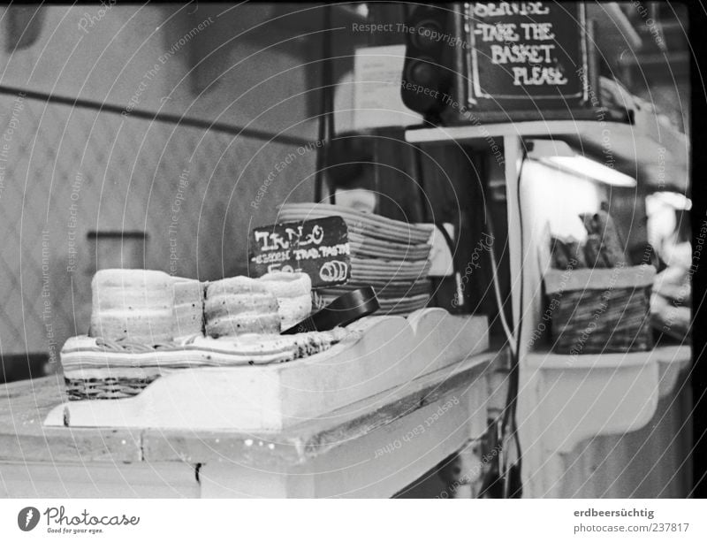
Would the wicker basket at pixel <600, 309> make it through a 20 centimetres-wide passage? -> No.
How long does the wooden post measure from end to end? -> 61 centimetres.
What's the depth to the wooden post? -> 348 centimetres.
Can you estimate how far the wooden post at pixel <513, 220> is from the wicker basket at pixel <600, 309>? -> 34 centimetres.
